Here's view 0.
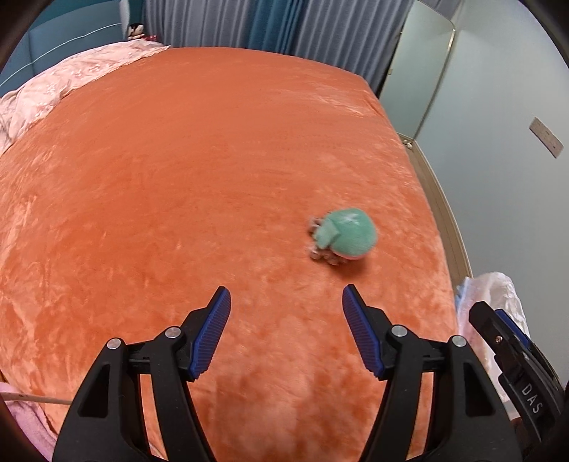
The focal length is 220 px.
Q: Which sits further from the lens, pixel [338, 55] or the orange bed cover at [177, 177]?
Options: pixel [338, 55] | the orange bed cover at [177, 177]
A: pixel [338, 55]
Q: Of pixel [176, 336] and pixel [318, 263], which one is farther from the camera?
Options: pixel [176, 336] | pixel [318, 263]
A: pixel [318, 263]
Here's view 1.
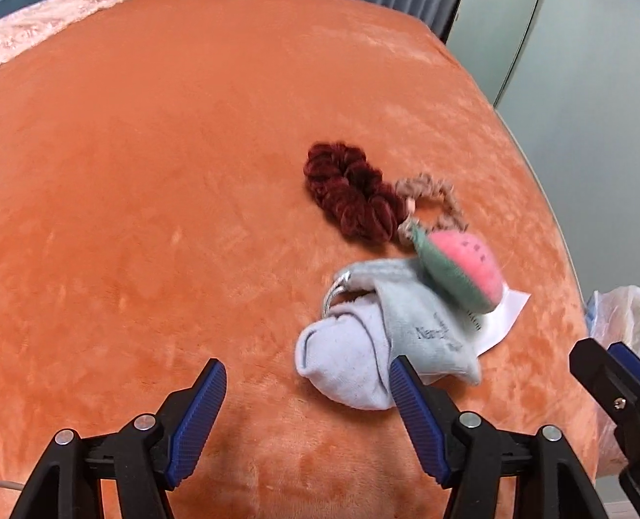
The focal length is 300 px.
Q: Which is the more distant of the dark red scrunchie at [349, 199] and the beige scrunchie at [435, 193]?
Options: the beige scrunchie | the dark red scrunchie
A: the beige scrunchie
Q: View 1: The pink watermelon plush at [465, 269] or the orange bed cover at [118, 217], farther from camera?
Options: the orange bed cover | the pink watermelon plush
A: the orange bed cover
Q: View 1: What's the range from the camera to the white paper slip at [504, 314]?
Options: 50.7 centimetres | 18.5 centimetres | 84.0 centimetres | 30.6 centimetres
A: 18.5 centimetres
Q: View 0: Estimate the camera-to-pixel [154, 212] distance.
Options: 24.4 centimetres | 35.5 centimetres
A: 24.4 centimetres
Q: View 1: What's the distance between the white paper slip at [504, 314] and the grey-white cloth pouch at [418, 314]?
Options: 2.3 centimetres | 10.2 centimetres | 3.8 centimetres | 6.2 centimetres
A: 10.2 centimetres
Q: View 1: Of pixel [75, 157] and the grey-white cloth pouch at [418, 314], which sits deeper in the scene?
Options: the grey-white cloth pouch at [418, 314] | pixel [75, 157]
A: pixel [75, 157]
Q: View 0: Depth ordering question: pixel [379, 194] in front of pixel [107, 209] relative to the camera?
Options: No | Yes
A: No
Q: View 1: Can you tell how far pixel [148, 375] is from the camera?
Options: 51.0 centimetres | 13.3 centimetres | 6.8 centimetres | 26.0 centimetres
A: 13.3 centimetres
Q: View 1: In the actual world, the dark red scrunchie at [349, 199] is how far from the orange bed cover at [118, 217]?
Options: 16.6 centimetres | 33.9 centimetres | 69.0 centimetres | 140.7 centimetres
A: 16.6 centimetres
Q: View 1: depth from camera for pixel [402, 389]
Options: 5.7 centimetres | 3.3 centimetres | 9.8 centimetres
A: 9.8 centimetres
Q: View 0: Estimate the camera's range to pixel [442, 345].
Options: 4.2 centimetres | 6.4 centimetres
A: 6.4 centimetres
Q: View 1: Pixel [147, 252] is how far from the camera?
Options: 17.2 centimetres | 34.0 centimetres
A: 17.2 centimetres
